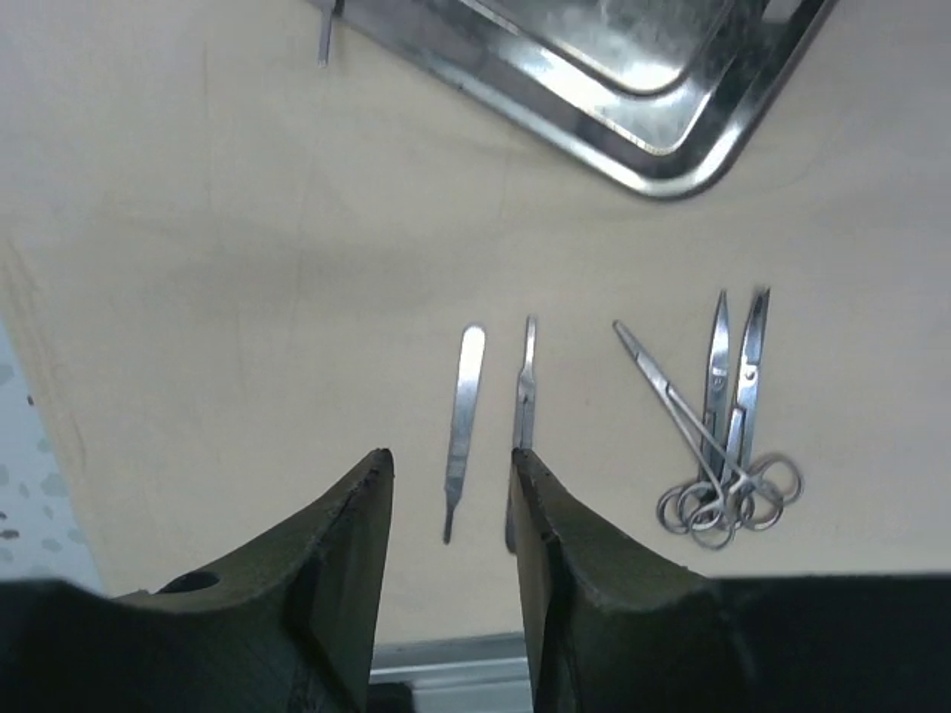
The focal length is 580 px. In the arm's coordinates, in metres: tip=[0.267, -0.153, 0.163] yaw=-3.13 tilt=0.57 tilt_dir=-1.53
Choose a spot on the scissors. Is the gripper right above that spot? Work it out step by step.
Scissors: pixel (715, 505)
Spot straight below the gripper: (470, 332)
Offset right in the picture ≈ 0.133 m
Offset up in the picture ≈ -0.094 m
Picture right, in the arm's axes = (cos(yaw), sin(yaw)) = (cos(-3.13), sin(-3.13)) = (-1.000, -0.012)
Picture up, in the arm's axes = (-sin(yaw), cos(yaw)) = (0.012, -1.000)
Move = offset right * picture right + offset up * picture up = 0.133 * (-1.000, -0.012) + (-0.094) * (0.012, -1.000) = (-0.134, 0.092) m
Target = tip + move = (0.267, -0.153) + (-0.134, 0.092) = (0.133, -0.061) m
Distance to move = sqrt((-0.134)^2 + 0.092^2) = 0.163 m
Lined up (within 0.02 m)? 0.163 >= 0.02, so no
